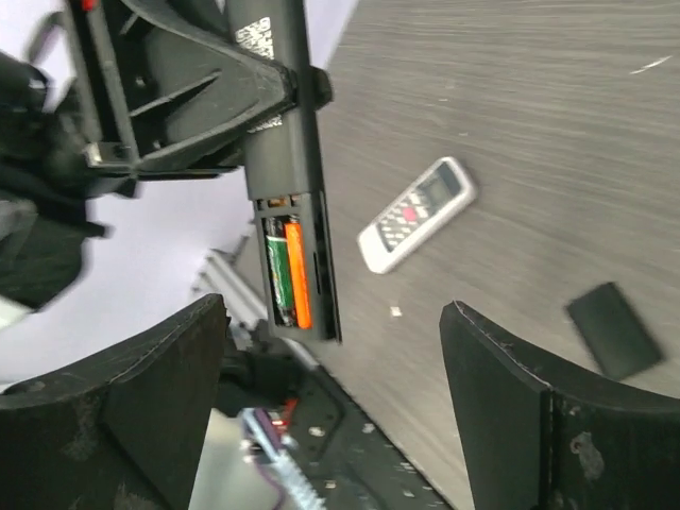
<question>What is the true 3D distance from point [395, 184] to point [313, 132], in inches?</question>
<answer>13.3 inches</answer>
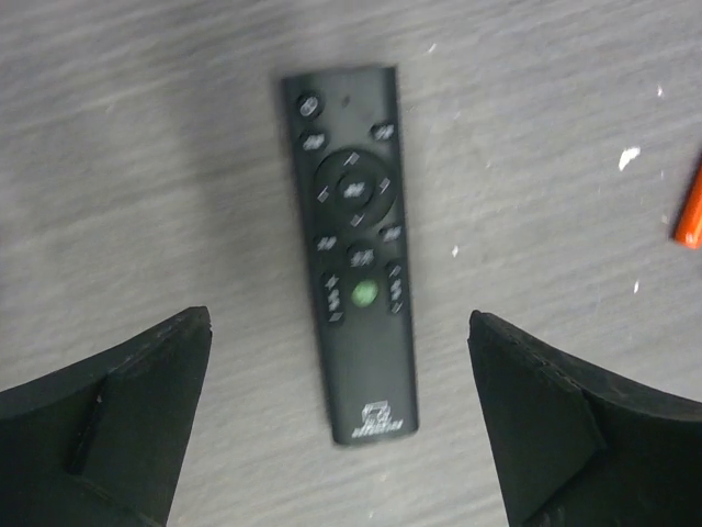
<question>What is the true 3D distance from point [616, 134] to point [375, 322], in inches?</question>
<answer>4.9 inches</answer>
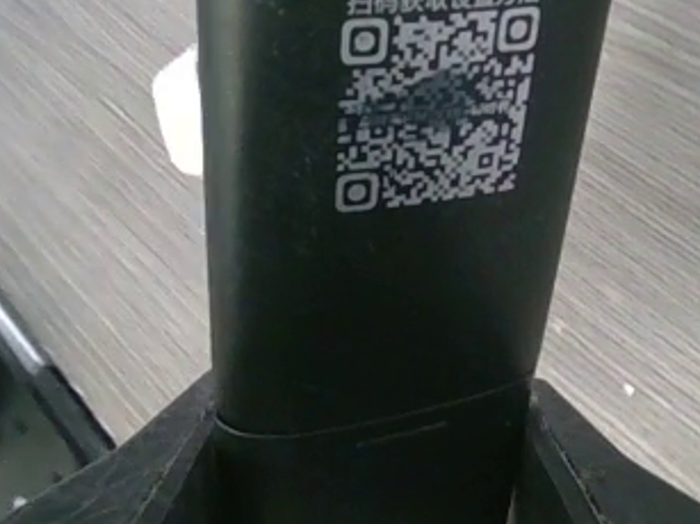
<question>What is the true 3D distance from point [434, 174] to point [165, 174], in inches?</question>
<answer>15.6 inches</answer>
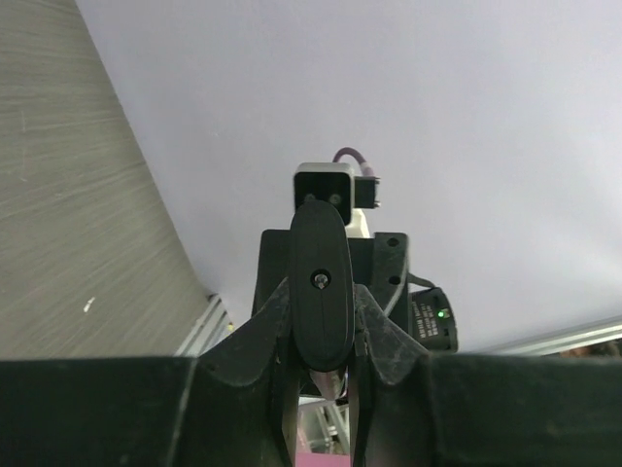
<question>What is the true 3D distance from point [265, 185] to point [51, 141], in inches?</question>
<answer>13.9 inches</answer>
